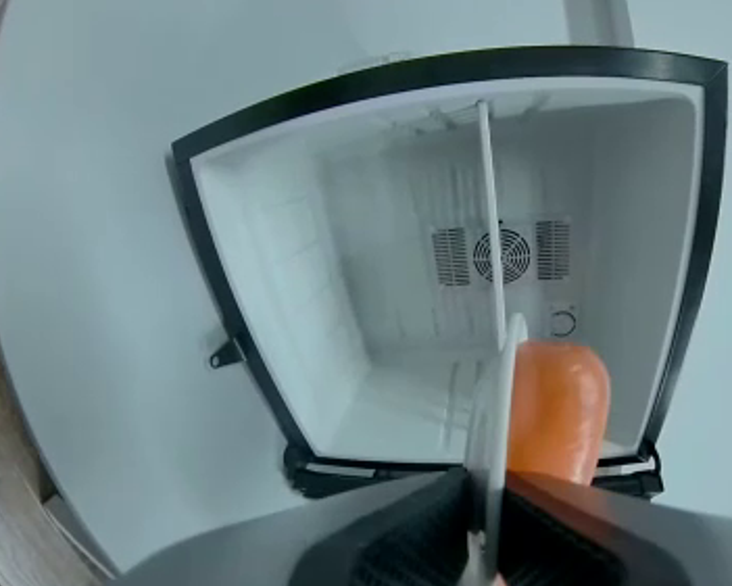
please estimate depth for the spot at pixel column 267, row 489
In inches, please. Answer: ~15.2 inches
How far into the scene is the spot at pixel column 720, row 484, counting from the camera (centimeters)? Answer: ~59.4 centimeters
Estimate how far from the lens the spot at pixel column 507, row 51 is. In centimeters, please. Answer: ~16.2 centimeters
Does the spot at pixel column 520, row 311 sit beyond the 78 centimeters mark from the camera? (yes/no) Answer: no
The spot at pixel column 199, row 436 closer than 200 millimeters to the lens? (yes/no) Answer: no
